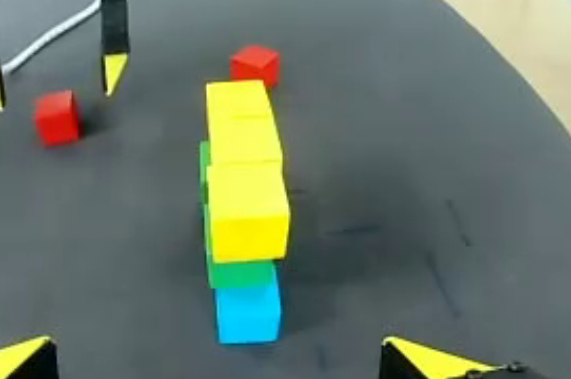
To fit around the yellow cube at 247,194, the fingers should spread 30 millimeters.
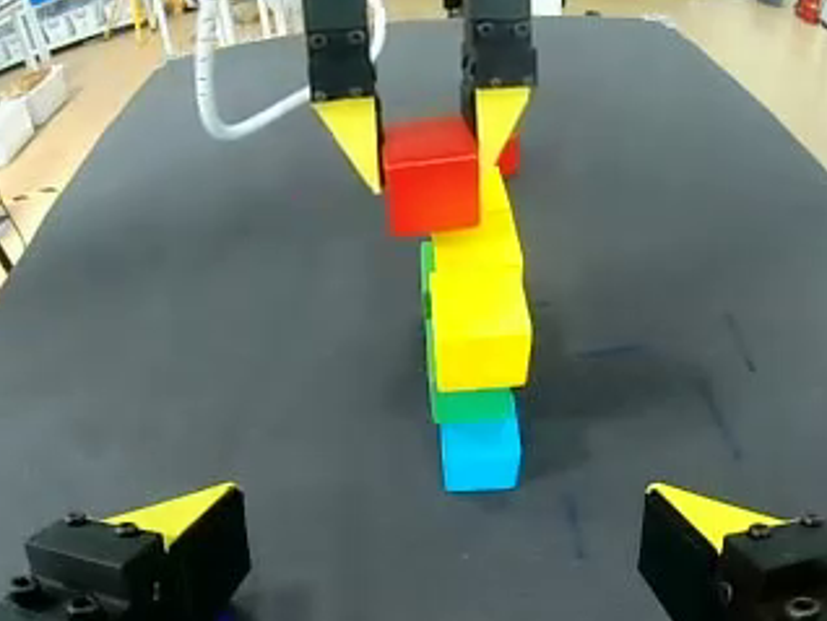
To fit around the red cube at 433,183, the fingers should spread 30 millimeters.
